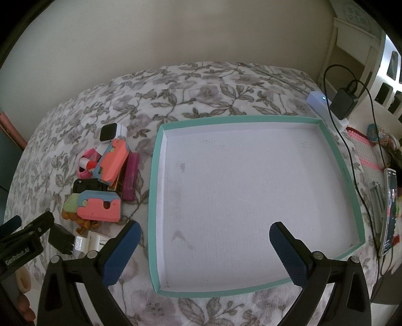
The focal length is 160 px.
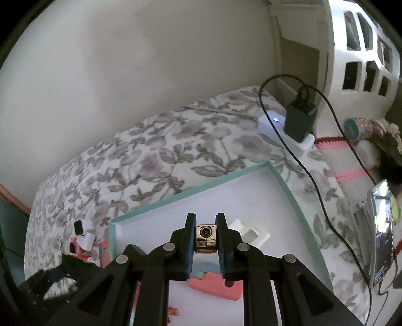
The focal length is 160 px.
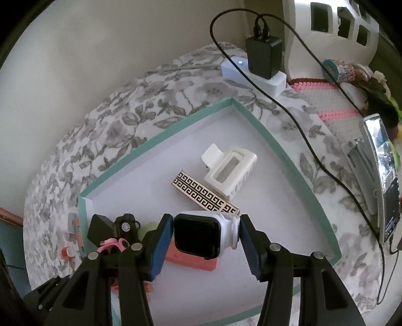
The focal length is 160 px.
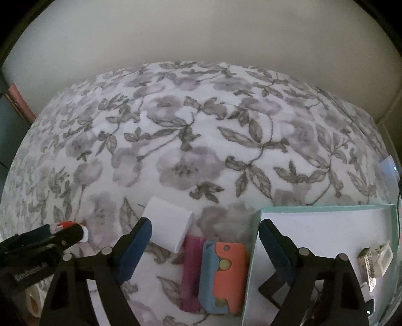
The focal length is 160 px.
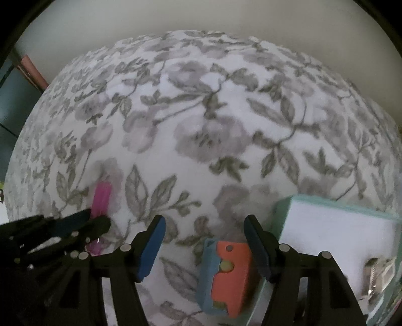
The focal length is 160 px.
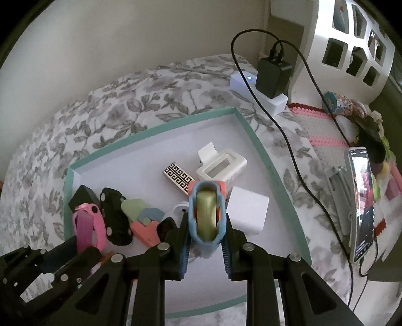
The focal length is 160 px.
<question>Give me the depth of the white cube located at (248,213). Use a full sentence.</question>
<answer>Relative to the camera, the white cube located at (248,213) sits at a depth of 141 mm.</answer>
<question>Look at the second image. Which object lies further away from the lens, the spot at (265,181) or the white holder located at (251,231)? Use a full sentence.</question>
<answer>Measured from the camera, the farther of the spot at (265,181) and the white holder located at (251,231) is the spot at (265,181).</answer>
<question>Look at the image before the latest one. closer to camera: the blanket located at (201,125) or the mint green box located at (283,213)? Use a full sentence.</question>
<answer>Looking at the blanket located at (201,125) and the mint green box located at (283,213), the camera sits closer to the mint green box.</answer>
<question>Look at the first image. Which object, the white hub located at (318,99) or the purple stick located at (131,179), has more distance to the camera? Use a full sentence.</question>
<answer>In terms of distance to the camera, between the white hub located at (318,99) and the purple stick located at (131,179) the larger belongs to the white hub.</answer>
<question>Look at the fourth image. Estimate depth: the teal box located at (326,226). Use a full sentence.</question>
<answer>The distance between the camera and the teal box located at (326,226) comes out to 131 mm.</answer>
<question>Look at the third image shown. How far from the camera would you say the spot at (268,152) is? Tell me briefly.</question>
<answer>The spot at (268,152) sits 169 mm from the camera.</answer>
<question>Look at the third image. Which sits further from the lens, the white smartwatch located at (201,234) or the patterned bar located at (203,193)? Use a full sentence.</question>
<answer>Between the patterned bar located at (203,193) and the white smartwatch located at (201,234), the more distant from the lens is the patterned bar.</answer>
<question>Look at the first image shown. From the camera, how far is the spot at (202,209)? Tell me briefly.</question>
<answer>The depth of the spot at (202,209) is 188 mm.</answer>
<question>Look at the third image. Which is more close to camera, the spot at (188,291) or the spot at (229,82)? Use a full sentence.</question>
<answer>The spot at (188,291) and the spot at (229,82) differ in depth, and the closer of them is the spot at (188,291).</answer>
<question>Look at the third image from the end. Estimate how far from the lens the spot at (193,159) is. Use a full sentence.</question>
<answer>By my estimate, the spot at (193,159) is 178 mm from the camera.</answer>
